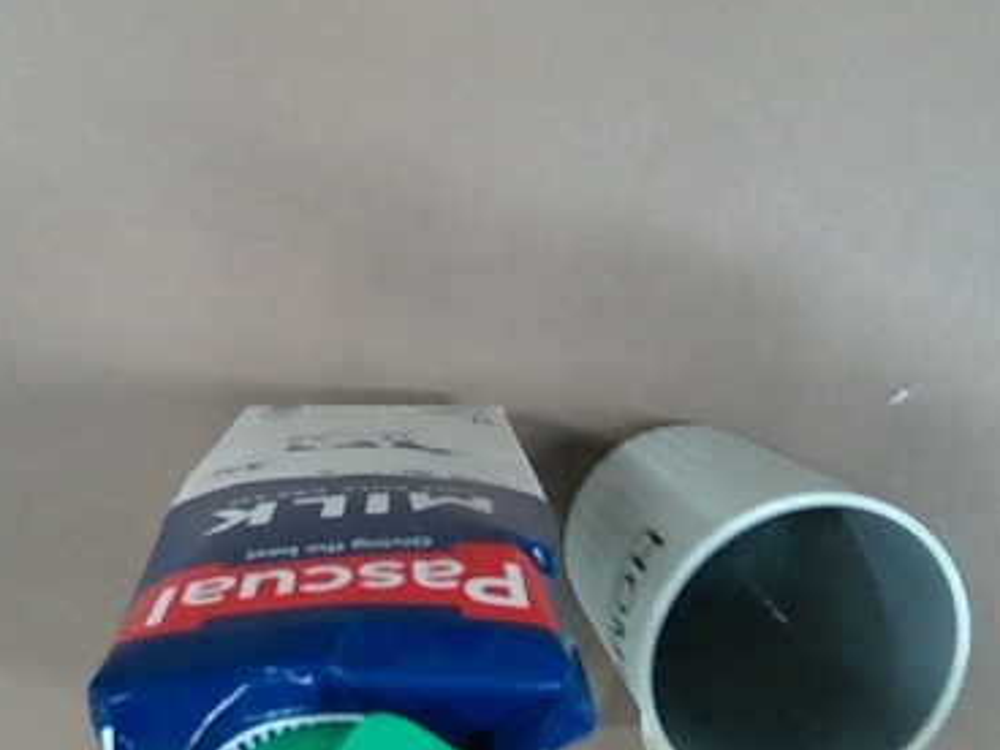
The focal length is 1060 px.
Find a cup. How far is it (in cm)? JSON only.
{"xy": [778, 612], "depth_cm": 32.4}
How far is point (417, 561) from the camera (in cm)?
14.4
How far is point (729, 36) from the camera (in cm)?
30.7
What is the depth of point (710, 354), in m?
0.328
